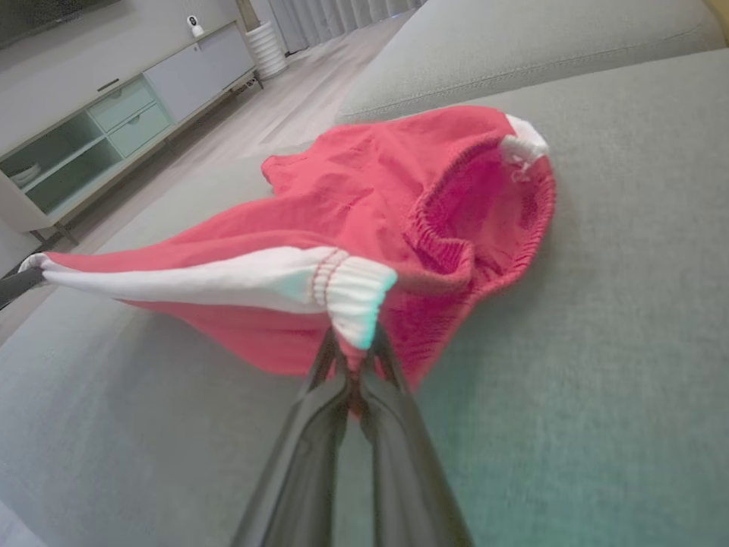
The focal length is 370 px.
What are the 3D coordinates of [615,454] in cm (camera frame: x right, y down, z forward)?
(8.8, 6.3, 12.7)

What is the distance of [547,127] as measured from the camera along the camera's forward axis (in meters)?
0.281

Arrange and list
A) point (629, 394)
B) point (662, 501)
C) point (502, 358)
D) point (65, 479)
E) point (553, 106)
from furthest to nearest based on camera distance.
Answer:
point (553, 106) → point (65, 479) → point (502, 358) → point (629, 394) → point (662, 501)

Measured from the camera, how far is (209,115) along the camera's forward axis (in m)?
3.033

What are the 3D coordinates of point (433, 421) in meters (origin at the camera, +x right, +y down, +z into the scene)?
(0.030, 0.064, 0.158)

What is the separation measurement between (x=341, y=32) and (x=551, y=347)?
420.7 centimetres

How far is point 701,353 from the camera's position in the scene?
0.137 m

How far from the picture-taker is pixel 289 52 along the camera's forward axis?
3947mm

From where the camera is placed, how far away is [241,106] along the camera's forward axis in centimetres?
287.0

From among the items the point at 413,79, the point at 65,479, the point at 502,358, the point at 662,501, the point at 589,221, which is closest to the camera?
the point at 662,501

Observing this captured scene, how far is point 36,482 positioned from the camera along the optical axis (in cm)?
24.1

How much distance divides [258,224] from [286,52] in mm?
4373

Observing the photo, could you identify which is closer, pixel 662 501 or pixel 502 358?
pixel 662 501

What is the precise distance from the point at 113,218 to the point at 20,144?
0.517 metres

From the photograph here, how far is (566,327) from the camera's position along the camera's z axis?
16.3cm

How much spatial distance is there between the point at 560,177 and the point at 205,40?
3061 mm

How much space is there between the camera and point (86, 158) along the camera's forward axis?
202.8 cm

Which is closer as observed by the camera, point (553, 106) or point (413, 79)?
point (553, 106)

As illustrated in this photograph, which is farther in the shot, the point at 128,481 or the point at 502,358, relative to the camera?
the point at 128,481

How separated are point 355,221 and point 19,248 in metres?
2.489

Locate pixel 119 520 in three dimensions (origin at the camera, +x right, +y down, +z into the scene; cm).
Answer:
(-13.9, 14.0, 19.3)

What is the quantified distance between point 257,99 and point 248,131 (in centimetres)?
76.3

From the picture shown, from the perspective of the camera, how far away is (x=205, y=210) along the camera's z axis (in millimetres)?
433
